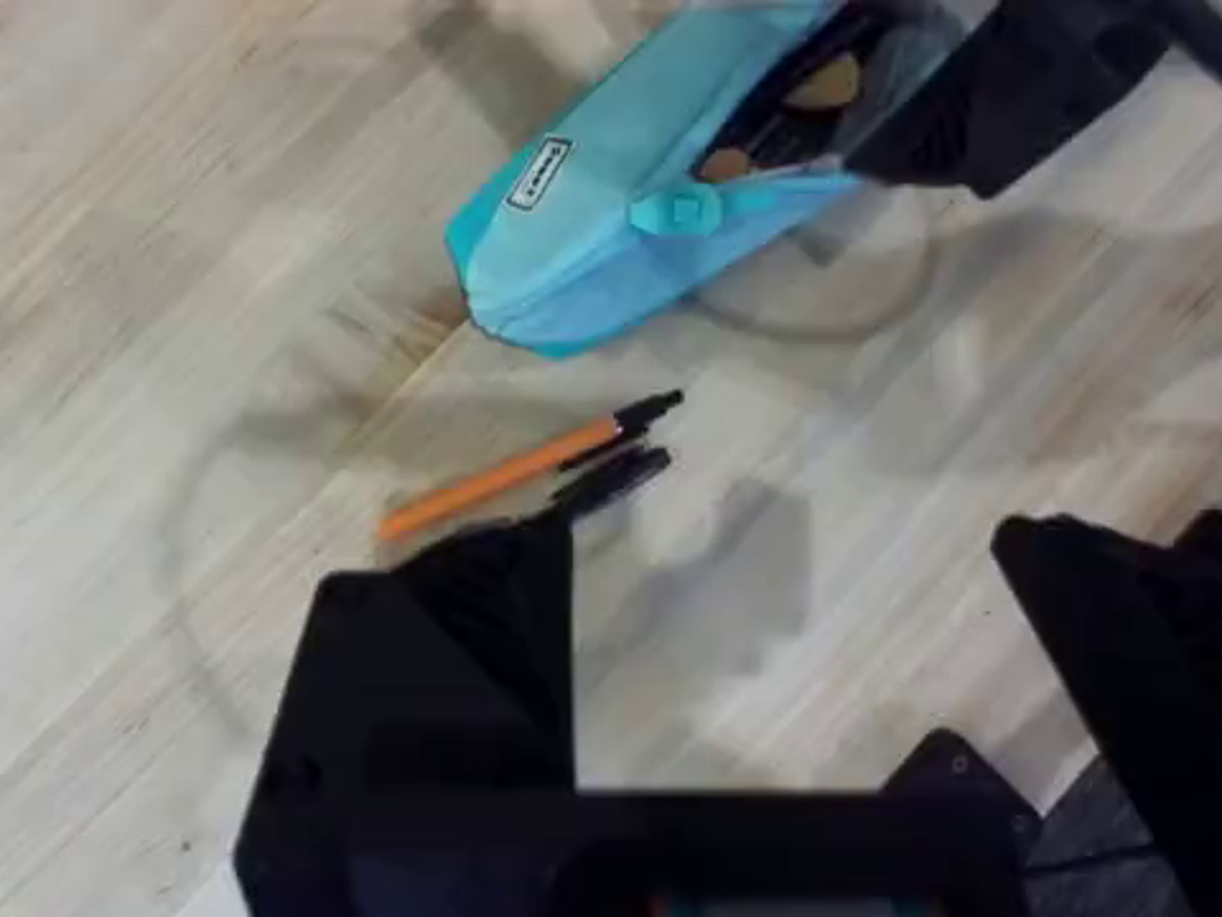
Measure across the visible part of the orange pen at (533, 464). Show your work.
Physical size ≈ 14.5 cm
Edge pixels: (380, 532), (681, 400)
Apparent size = sqrt((681 - 380)^2 + (532 - 400)^2) = 329 px
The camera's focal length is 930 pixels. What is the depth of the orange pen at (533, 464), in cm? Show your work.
Distance from the camera = focal length * physical size / apparent size = 930 * 14.5 / 329 = 41.0 cm
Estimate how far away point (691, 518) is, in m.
0.422
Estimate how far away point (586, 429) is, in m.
0.409
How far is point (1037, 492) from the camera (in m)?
0.445
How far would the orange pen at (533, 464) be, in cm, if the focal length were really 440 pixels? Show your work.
Distance from the camera = focal length * physical size / apparent size = 440 * 14.5 / 329 = 19.4 cm
